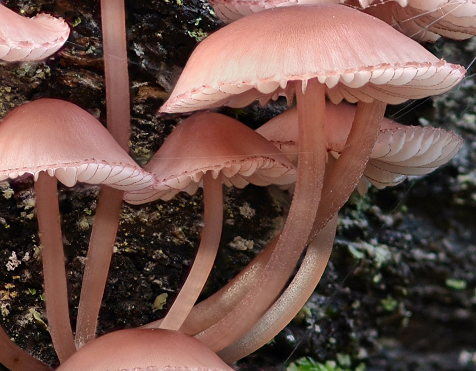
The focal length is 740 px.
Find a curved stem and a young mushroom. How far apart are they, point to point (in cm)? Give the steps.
Curved stem: at (290, 229), depth ≈ 7.4 cm
Young mushroom: at (311, 79), depth ≈ 6.9 cm
Gap across the image ≈ 1.4 cm
Depth gap = 7.4 - 6.9 = 0.5 cm
Total distance = √(gap across the image² + depth gap²) = √(1.4² + 0.5²) = 1.5 cm
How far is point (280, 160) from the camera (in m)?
0.074
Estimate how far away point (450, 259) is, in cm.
7.3
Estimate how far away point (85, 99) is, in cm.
8.8
